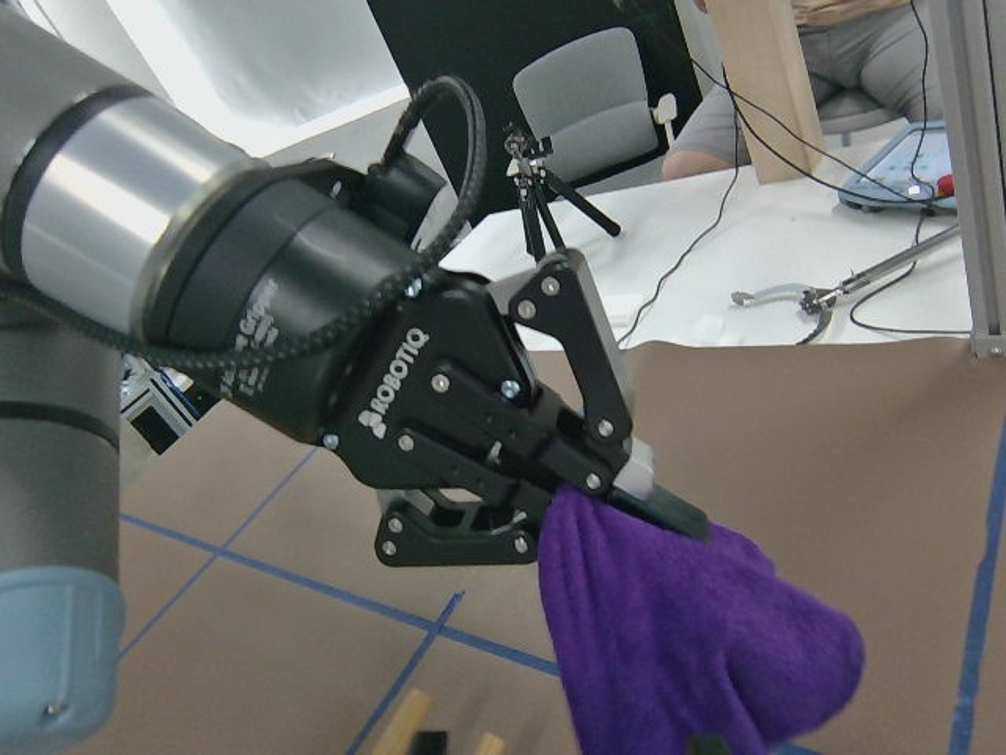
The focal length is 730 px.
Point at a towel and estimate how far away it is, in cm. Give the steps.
Pixel: (682, 640)
Edge pixels: (547, 621), (851, 621)
Size in the image = 851 − 547 = 304 px
Physical size ≈ 9.0 cm
Depth = focal length × physical size ÷ size in the image = 730 × 9.0 ÷ 304 = 21.6 cm
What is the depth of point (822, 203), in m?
1.157
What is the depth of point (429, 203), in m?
0.269
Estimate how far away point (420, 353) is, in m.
0.220
